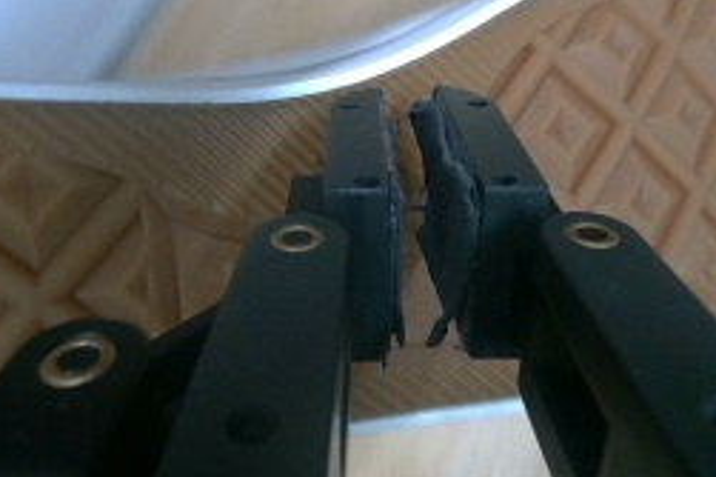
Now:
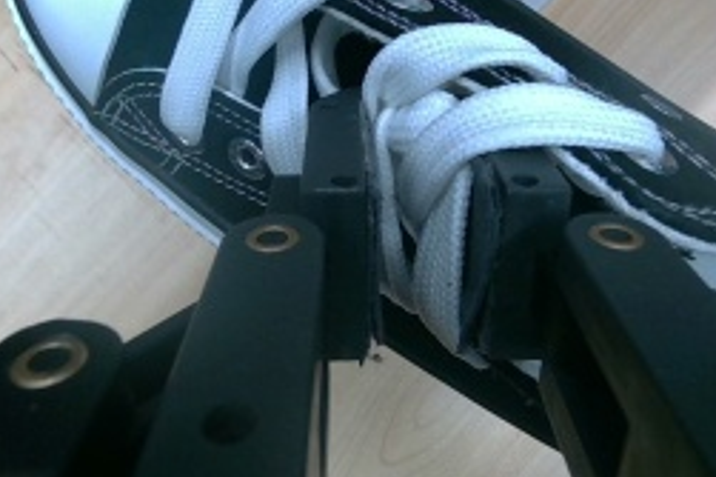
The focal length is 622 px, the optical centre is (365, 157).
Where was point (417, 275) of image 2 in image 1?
moved
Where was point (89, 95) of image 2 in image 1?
out of view
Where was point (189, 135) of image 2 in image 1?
out of view
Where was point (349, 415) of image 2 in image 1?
out of view
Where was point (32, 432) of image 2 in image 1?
on the gripper
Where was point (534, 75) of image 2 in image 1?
out of view
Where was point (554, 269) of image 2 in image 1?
on the gripper
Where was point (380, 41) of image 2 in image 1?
out of view
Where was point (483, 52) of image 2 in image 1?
out of view
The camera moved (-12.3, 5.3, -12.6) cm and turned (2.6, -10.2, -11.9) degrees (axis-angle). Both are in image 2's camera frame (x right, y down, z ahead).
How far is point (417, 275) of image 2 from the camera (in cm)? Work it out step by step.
Match in image 1: it moved, so can't triangulate
Depth by eye ≈ 9.9 cm
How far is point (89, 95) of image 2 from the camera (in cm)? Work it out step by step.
Match in image 1: out of view, so can't triangulate
Depth by eye ≈ 14.8 cm
